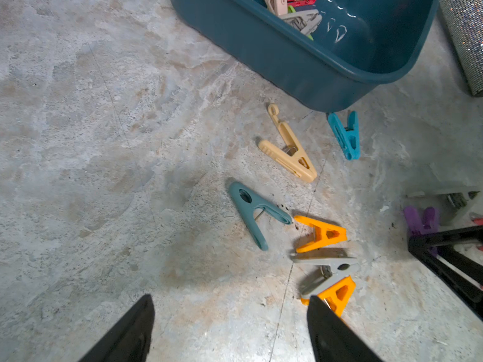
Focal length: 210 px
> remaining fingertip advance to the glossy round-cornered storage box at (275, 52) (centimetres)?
14.2 centimeters
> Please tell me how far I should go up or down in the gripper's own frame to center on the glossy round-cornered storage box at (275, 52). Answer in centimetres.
10.1 centimeters up
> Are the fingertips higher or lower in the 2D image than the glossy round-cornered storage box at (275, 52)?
lower
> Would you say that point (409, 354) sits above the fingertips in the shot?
no
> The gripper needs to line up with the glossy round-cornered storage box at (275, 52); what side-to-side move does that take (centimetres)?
3.8 centimeters right
